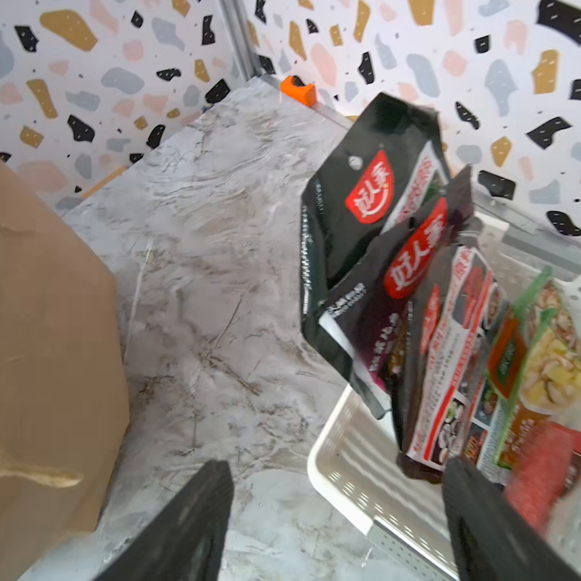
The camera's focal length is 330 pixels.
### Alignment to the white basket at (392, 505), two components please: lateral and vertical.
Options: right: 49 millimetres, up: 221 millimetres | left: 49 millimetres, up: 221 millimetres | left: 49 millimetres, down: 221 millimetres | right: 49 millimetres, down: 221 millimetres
right: 49 millimetres, down: 221 millimetres

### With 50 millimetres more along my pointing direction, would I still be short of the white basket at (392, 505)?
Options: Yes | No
Yes

